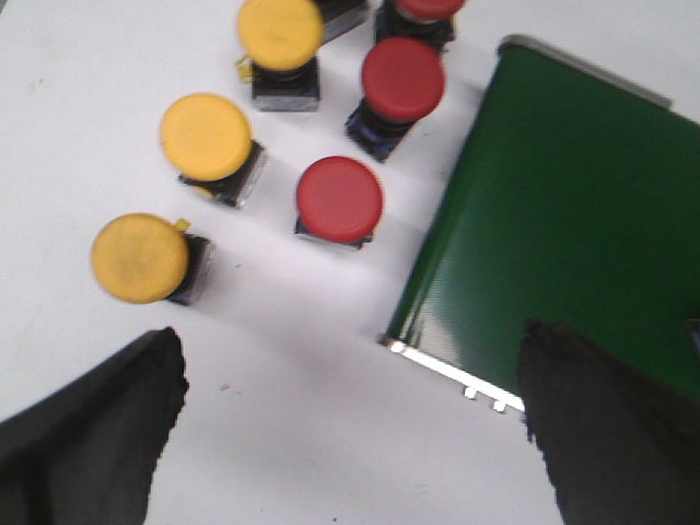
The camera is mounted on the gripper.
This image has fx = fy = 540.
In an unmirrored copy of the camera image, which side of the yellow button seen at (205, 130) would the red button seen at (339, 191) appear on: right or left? Right.
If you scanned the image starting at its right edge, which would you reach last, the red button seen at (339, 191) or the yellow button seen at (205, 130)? The yellow button.
